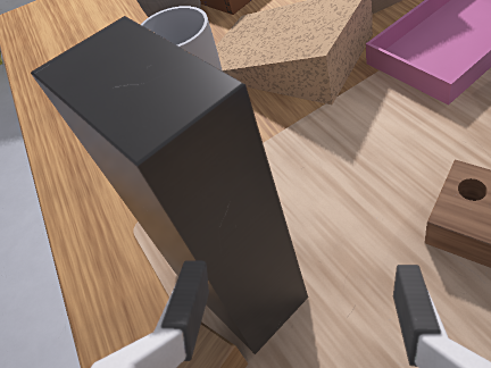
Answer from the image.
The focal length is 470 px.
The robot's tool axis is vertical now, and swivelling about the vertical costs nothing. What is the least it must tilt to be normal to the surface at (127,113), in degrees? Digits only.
0
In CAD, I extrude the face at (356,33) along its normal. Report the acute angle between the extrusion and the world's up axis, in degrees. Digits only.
90
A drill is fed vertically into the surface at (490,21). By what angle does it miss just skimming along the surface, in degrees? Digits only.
90
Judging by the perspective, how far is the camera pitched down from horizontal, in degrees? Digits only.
50
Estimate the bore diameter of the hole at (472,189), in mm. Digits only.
17
